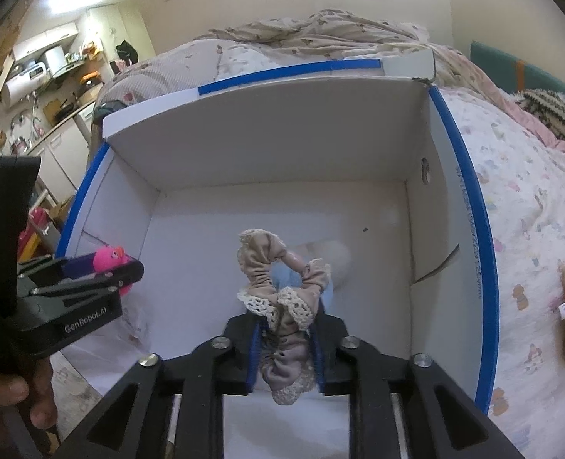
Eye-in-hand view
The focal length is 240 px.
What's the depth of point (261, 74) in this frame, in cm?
Around 35.5 centimetres.

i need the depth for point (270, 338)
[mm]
Around 94 millimetres.

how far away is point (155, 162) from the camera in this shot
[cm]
Around 25.2 centimetres.

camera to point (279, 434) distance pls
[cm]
Around 14.2 centimetres.

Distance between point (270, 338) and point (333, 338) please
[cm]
Around 2.8 centimetres.

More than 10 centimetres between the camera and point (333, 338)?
No.

